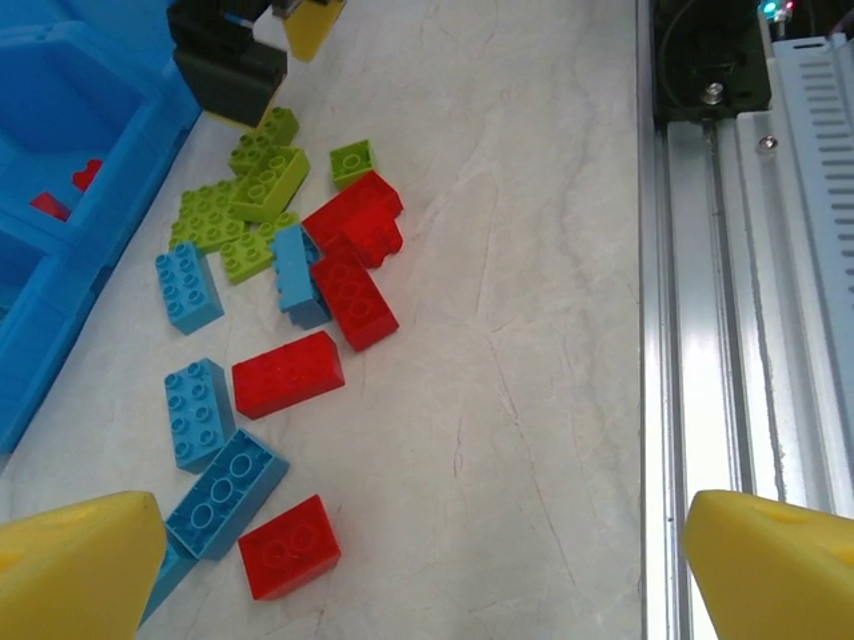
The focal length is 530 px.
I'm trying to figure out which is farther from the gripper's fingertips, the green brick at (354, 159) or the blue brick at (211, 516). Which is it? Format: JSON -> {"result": "green brick"}
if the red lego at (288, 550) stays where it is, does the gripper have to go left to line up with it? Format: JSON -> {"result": true}
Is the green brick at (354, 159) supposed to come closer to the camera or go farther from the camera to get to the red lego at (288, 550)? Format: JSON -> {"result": "closer"}
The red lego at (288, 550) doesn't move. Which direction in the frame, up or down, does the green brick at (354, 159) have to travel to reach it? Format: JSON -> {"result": "down"}
